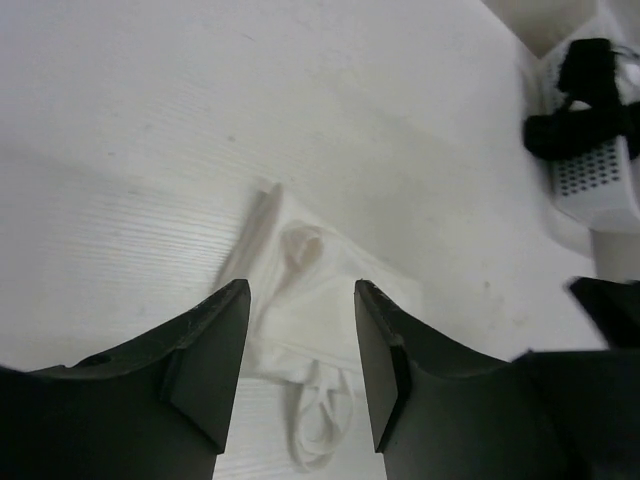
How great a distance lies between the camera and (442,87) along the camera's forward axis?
1.497 ft

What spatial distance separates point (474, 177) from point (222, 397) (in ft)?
1.435

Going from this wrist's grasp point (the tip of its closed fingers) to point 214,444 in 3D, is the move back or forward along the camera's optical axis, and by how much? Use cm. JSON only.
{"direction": "back", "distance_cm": 4.8}

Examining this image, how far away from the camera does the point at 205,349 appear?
9.5cm

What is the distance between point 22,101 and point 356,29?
0.294 metres

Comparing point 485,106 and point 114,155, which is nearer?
point 114,155

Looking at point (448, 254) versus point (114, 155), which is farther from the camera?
point (448, 254)

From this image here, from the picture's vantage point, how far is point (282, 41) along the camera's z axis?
0.313 m

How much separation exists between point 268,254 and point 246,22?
0.180m

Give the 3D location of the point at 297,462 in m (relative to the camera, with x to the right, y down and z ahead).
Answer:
(-0.010, 0.146, 0.260)

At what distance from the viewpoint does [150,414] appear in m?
0.063

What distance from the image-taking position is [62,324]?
0.631 ft

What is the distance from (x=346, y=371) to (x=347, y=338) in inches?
0.97

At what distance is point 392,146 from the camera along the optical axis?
379 millimetres

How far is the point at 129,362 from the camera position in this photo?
7.4 centimetres

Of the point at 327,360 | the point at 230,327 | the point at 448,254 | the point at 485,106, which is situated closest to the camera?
the point at 230,327

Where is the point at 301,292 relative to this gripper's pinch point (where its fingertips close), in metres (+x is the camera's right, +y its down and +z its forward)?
(-0.003, 0.017, 0.134)

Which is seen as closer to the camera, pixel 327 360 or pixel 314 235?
pixel 314 235

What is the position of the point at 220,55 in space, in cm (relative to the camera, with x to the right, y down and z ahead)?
(-6.5, -13.5, 27.5)

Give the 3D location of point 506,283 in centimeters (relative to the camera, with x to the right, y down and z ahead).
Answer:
(23.8, 4.6, 47.5)

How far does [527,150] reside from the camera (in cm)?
58.0

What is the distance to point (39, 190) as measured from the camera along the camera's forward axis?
0.196 meters

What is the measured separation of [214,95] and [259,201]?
0.078 meters

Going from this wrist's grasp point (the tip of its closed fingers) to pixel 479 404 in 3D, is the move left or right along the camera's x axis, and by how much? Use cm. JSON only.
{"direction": "right", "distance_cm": 2.5}

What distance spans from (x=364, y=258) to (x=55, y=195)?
0.222 meters

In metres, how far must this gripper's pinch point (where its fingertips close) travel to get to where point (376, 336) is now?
0.056

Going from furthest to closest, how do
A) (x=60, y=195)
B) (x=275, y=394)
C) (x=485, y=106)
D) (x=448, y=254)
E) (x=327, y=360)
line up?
(x=485, y=106) > (x=448, y=254) > (x=327, y=360) > (x=275, y=394) > (x=60, y=195)
